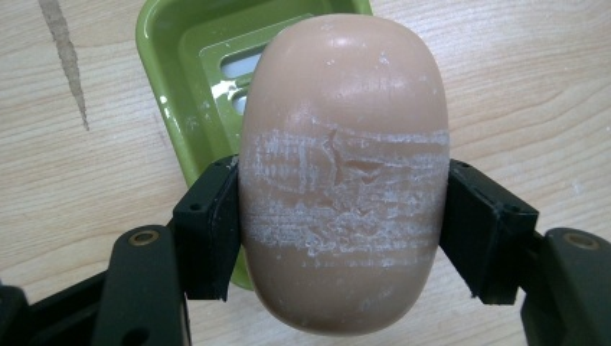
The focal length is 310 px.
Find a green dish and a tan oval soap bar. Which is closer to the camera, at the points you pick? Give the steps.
Green dish: pixel (202, 39), depth: about 14.3 cm
Tan oval soap bar: pixel (345, 160), depth: about 6.9 cm
Compare the depths: 6.9 < 14.3
Closer: tan oval soap bar
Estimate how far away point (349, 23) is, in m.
0.07
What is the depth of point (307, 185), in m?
0.07
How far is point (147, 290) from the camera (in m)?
0.05
